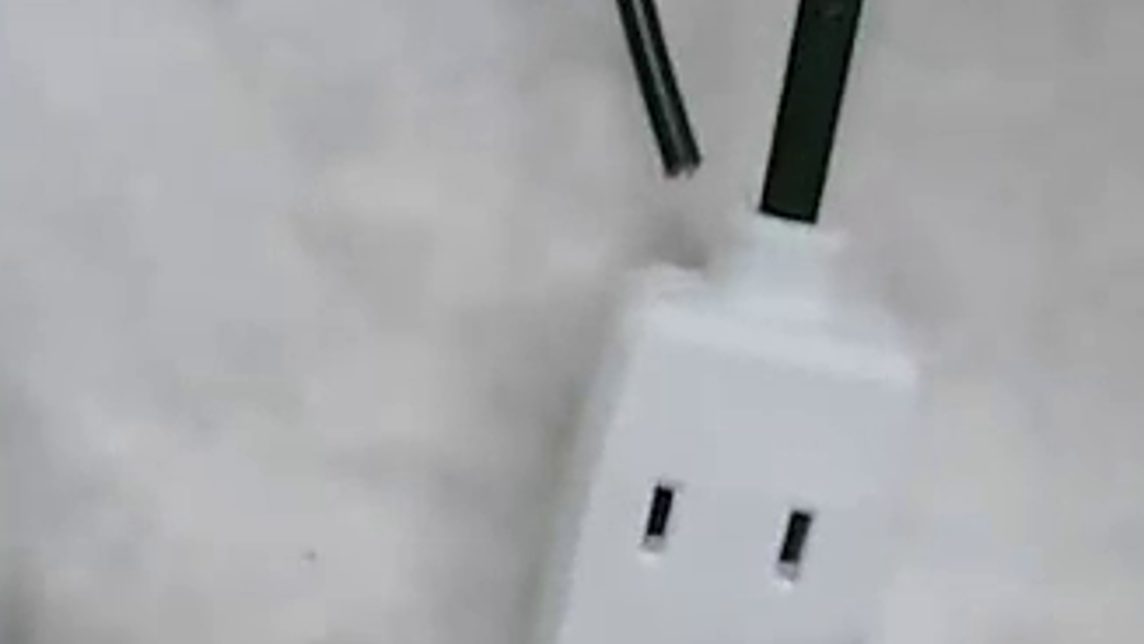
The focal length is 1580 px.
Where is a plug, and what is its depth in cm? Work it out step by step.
Position in the image: (743, 449)
Endpoints: (573, 479), (890, 553)
Span in the image = √((890 - 573)² + (553 - 479)²) = 326 px
True span ≈ 3.0 cm
Distance = focal length · true span / span in the image = 1580 · 3.0 / 326 = 14.5 cm
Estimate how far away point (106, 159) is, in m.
0.16
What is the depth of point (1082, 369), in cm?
15.3
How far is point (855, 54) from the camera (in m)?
0.15
